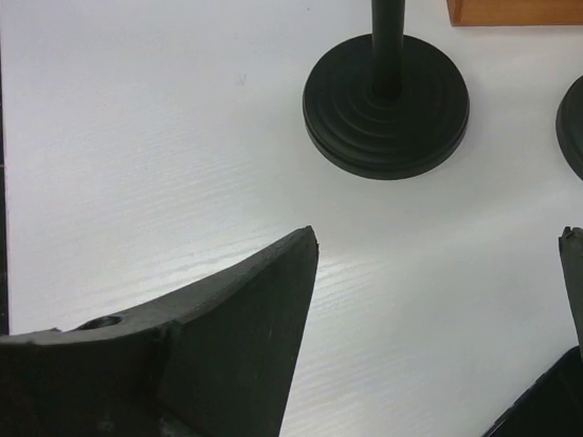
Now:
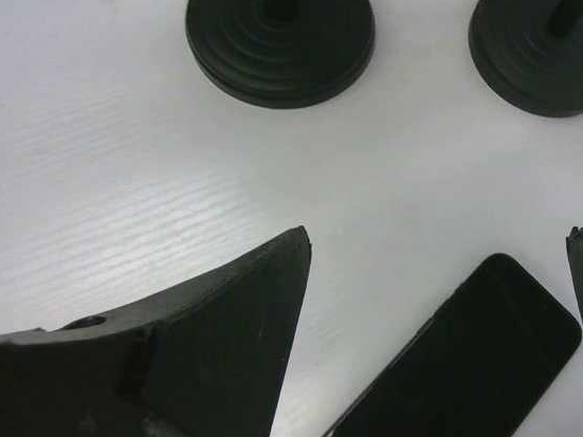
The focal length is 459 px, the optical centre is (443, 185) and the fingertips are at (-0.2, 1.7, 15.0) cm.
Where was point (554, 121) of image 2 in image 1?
out of view
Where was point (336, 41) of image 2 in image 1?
[434, 122]
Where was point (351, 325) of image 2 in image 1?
[430, 404]
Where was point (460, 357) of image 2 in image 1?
out of view
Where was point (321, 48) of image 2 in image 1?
[419, 126]
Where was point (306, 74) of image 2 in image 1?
[403, 149]
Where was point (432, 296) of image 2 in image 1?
[512, 382]
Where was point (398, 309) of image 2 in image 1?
[477, 391]
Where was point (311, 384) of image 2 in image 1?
out of view
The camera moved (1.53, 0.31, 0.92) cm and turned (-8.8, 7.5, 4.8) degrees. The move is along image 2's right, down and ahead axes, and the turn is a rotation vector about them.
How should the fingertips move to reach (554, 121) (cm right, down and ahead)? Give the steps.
Same point in image 1: out of view, so can't triangulate
Depth by eye ≈ 30.8 cm
Right of the camera = (x - centre x) · depth / focal length = (554 - 443) · 30.8 / 459 = 7.4 cm
Down from the camera = (y - centre y) · depth / focal length = (121 - 185) · 30.8 / 459 = -4.3 cm
Offset = (right, down, depth) - fingertips = (7.4, -4.3, 30.8) - (-0.2, 1.7, 15.0) = (7.6, -6.0, 15.8) cm
Between the fingers? no
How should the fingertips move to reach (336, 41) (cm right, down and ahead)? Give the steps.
Same point in image 1: (434, 122)
Lens distortion: small
Without the rotation = (434, 122) rotated by (8.8, -7.5, -4.8) degrees = (363, 50)
Disparity in x = 363 - 336 = 27 px
Pixels from centre = 363 - 443 = -80 px
Depth = (focal length · move right - pixels from centre · move ahead) / disparity = (459 · 1.53 - (-80) · 0.92) / 27 = (702.27 - (-73.6)) / 27 = 775.87 / 27 = 28.7 cm
Right of the camera = (x - centre x) · depth / focal length = (336 - 443) · 28.7 / 459 = -6.7 cm
Down from the camera = (y - centre y) · depth / focal length = (41 - 185) · 28.7 / 459 = -9.0 cm
Offset = (right, down, depth) - fingertips = (-6.7, -9.0, 28.7) - (-0.2, 1.7, 15.0) = (-6.5, -10.7, 13.7) cm
Between the fingers? no
